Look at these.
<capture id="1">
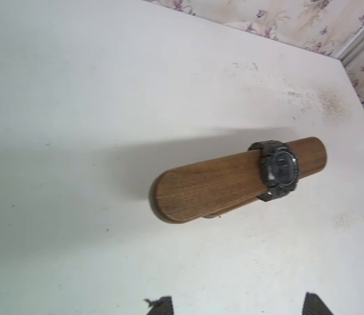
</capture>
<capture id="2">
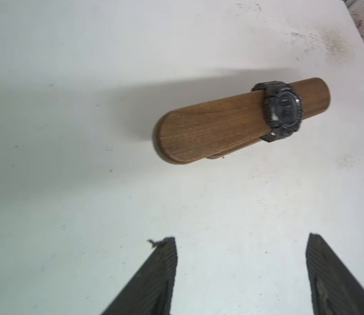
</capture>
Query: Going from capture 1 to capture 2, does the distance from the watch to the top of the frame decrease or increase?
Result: decrease
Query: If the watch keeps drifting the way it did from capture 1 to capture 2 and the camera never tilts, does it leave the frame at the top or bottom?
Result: top
